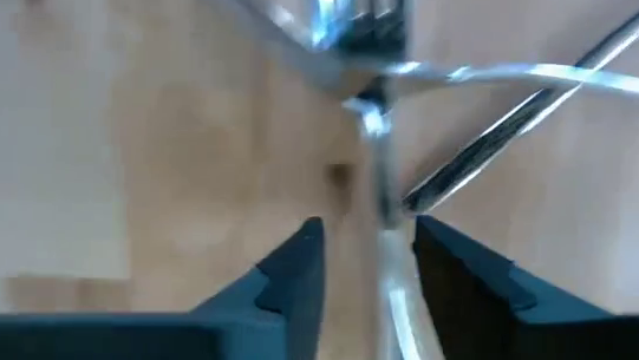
Q1. Who is nearer to the camera, the surface at 370,296 or the surface at 526,299?
A1. surface at 526,299

Q2. distance from the surface at 370,296 to the surface at 362,319 (mm)? A rough figure will do. Number only.
A2. 10

Q3. Which sits further from the lens, the surface at 362,319 or the surface at 197,23?
A3. surface at 362,319

Q4. Tell me how far it is between the surface at 197,23 and the surface at 183,163. Measure in mm. A rough figure will do. Number only.
A4. 44

